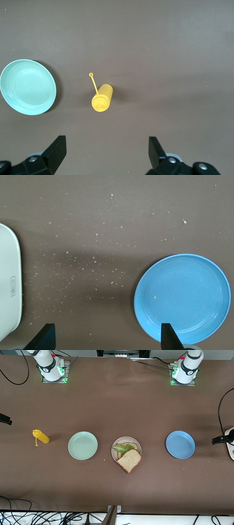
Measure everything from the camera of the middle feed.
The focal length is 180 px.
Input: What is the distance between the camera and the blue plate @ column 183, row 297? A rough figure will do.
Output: Roughly 15 inches.
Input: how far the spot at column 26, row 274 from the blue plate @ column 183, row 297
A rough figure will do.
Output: Around 13 inches, point to point.
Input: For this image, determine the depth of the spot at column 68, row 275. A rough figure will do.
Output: It's 15 inches away.
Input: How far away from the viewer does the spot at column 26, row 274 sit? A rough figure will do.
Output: 15 inches or so.
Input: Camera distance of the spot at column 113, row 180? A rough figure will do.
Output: Maybe 13 inches.
